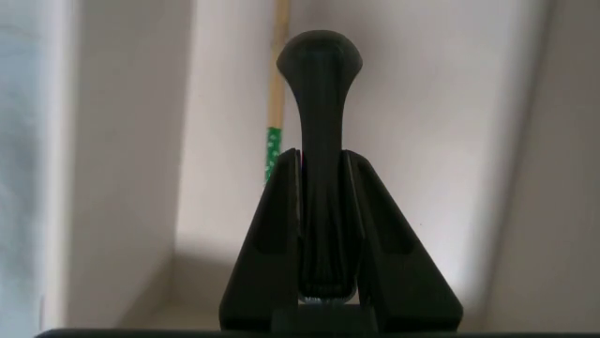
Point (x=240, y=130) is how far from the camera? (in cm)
31.0 centimetres
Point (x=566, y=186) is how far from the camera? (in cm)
21.3 centimetres
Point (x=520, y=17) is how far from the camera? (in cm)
27.5 centimetres
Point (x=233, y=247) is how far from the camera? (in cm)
32.2 centimetres
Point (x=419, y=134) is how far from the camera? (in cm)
28.8 centimetres
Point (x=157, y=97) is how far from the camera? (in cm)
27.4 centimetres
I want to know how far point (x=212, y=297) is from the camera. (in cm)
33.1 centimetres
